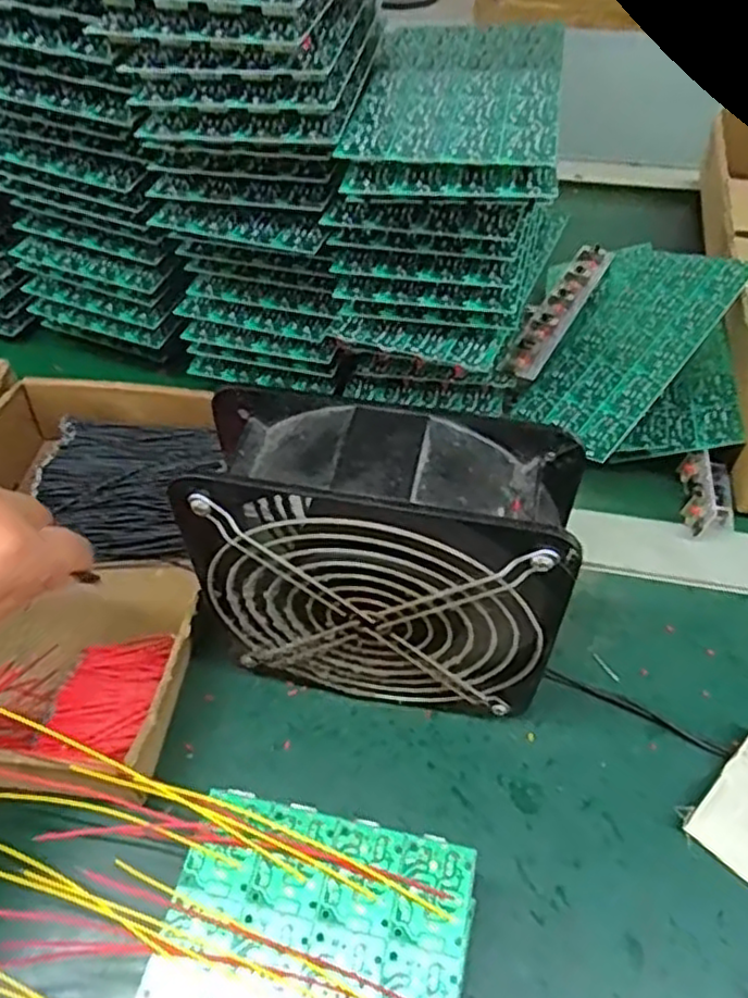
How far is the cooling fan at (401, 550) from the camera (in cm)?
32.0
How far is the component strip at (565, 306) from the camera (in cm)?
51.2
